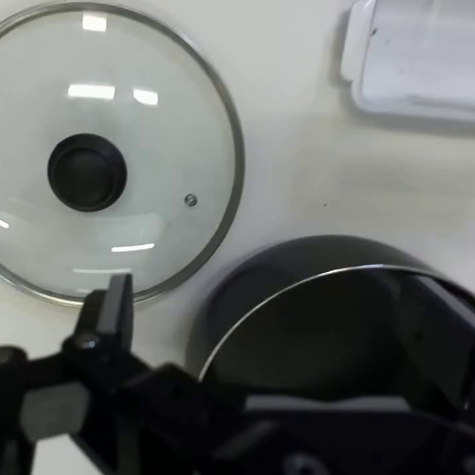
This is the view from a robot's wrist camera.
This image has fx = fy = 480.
What's the actual width across the black knob located at (88,170)? A rough figure will do. Answer: 6 cm.
The black knob located at (88,170) from the pot located at (293,335), distance? A rough figure will do. Answer: 24 cm.
